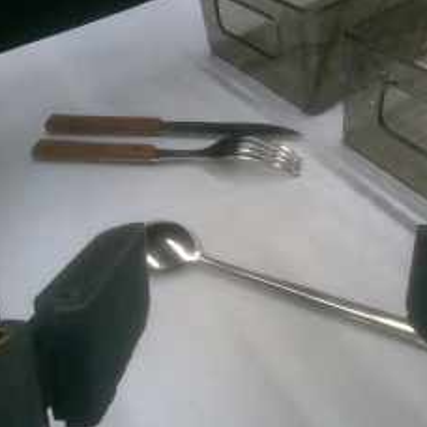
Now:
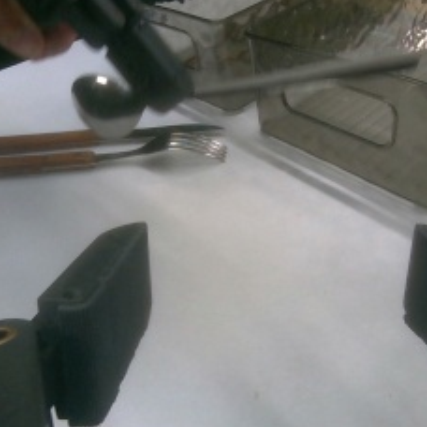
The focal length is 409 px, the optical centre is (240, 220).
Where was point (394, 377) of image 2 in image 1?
out of view
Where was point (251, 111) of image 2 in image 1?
[335, 115]
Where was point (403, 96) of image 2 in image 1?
out of view
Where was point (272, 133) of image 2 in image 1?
[356, 149]
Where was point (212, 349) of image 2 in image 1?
[268, 417]
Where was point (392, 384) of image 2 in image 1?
out of view
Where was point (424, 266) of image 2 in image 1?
on the gripper
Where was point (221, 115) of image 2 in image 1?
[298, 114]
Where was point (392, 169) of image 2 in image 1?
out of view
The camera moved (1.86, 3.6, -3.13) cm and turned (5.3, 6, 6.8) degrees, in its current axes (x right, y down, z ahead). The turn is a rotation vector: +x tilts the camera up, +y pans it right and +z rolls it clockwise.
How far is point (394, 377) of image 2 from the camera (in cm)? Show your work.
Match in image 1: out of view, so can't triangulate
Estimated depth ~ 17.5 cm
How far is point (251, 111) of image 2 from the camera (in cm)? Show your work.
Match in image 1: (335, 115)
Lens distortion: small
Corrected for the turn = (335, 115) rotated by (-5.3, -6, -6.8) degrees = (279, 148)
Disparity in y = 148 - 111 = 37 px
Pixels from centre = 148 - 220 = -72 px
Depth = (focal length * move down - pixels from centre * move ahead) / disparity = (409 * 3.6 - (-72) * (-3.13)) / 37 = (1472.4 - 225.36) / 37 = 1247.04 / 37 = 33.7 cm
